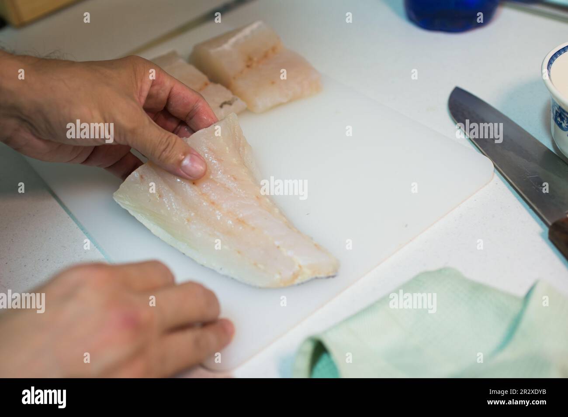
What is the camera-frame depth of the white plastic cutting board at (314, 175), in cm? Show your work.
Opposite edges: (209, 364), (487, 159)
Actual size across the line of sight ≈ 24.0 cm
Size in pixels = √((487 - 209)² + (364 - 159)²) = 345 px
Focal length ≈ 810 px
Distance = focal length · actual size / size in pixels = 810 · 24.0 / 345 = 56.3 cm
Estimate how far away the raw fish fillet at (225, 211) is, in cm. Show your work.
Opposite edges: (192, 134), (297, 284)
Actual size across the line of sight ≈ 12.0 cm
Size in pixels = √((297 - 192)² + (284 - 134)²) = 183 px
Distance = focal length · actual size / size in pixels = 810 · 12.0 / 183 = 53.1 cm
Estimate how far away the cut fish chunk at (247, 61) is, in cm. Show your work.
Opposite edges: (189, 56), (321, 89)
Actual size across the line of sight ≈ 11.2 cm
Size in pixels = √((321 - 189)² + (89 - 56)²) = 136 px
Distance = focal length · actual size / size in pixels = 810 · 11.2 / 136 = 66.7 cm
